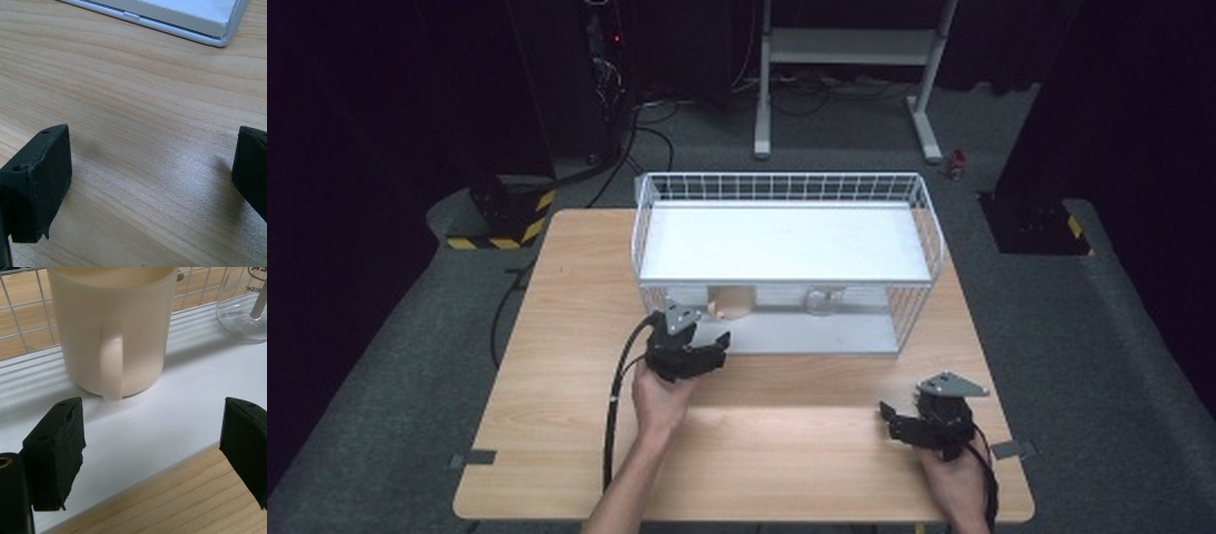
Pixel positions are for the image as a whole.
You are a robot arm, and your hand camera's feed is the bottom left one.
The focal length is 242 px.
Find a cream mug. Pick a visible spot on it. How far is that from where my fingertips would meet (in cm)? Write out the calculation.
Where the fingertips would meet: at (149, 416), depth ~ 11.4 cm
Cream mug: at (112, 326), depth ~ 12.0 cm
Ahead = object depth - fingertip depth = 12.0 - 11.4 = 0.6 cm
Right of the fingertips ~ -1.8 cm
Down from the fingertips ~ -4.4 cm
Distance = sqrt(ahead**2 + right**2 + down**2) = sqrt(0.6**2 + (-1.8)**2 + (-4.4)**2) = 4.8 cm
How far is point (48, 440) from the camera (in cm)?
6.8
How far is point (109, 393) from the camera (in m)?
0.140
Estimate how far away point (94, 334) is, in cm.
14.3
